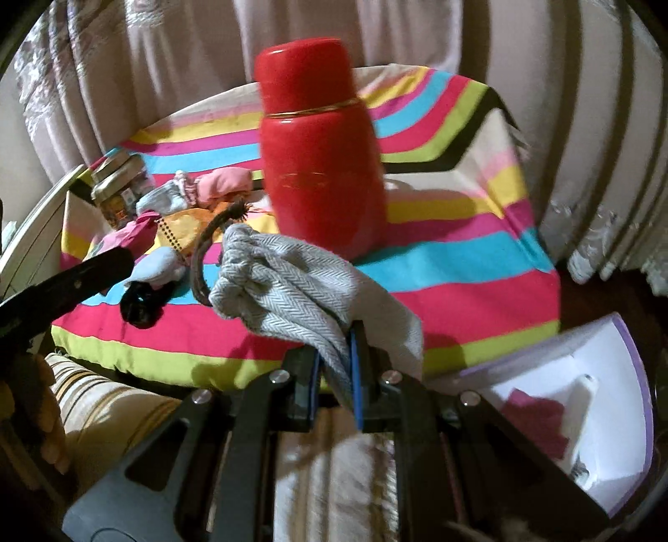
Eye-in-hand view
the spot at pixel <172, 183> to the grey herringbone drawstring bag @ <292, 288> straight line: 0.406 m.
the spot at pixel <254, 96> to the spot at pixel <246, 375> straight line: 0.600 m.
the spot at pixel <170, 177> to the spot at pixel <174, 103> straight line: 0.213 m.
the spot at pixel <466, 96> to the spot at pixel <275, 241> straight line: 0.403 m.
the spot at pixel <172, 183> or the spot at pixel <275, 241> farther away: The spot at pixel <172, 183>.
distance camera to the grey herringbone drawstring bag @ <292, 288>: 0.098 m.
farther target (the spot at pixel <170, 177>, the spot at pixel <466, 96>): The spot at pixel <170, 177>.
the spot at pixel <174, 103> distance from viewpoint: 0.487 m.
